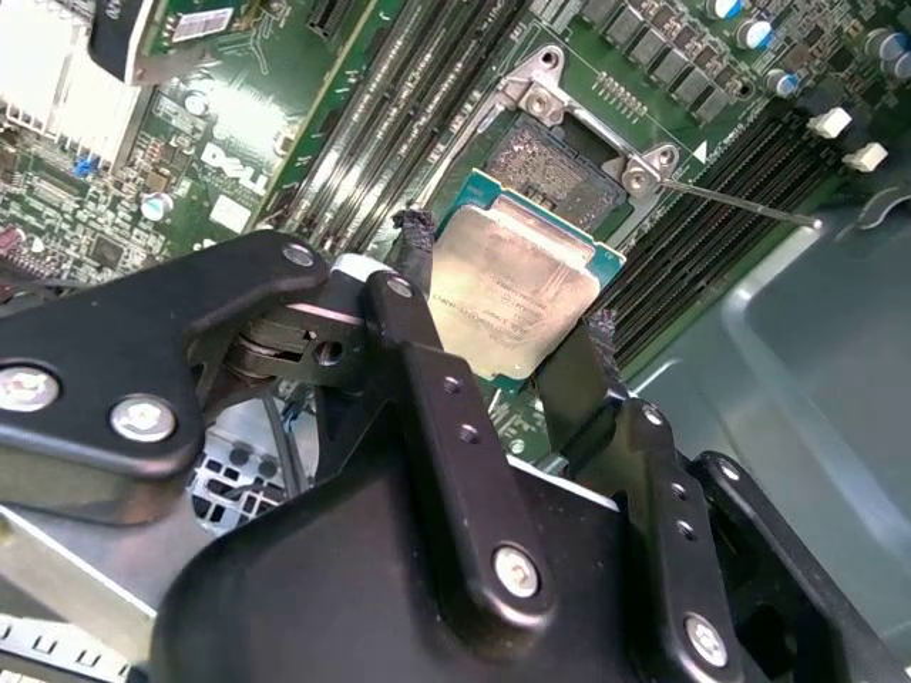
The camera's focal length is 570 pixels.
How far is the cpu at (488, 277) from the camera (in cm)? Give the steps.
True size ~ 4.2 cm
Edge pixels: (434, 245), (571, 327)
Apparent size = sqrt((571 - 434)**2 + (327 - 245)**2) = 160 px
Distance = focal length * true size / apparent size = 570 * 4.2 / 160 = 15.0 cm
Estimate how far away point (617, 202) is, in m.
0.213
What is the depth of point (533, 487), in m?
0.086
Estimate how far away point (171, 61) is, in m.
0.150
